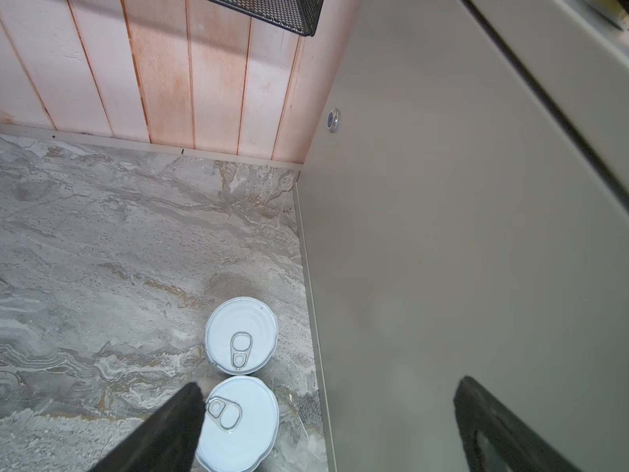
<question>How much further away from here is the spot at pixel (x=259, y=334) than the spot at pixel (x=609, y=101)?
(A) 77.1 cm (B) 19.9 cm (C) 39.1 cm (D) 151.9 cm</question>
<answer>B</answer>
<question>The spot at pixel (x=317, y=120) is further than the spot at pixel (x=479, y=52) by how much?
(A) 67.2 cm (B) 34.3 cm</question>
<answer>B</answer>
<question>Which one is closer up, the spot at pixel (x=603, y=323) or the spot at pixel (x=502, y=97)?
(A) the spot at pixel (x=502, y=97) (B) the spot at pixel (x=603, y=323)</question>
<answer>B</answer>
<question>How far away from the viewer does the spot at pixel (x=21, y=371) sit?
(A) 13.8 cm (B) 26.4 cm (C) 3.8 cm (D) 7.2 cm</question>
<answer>B</answer>
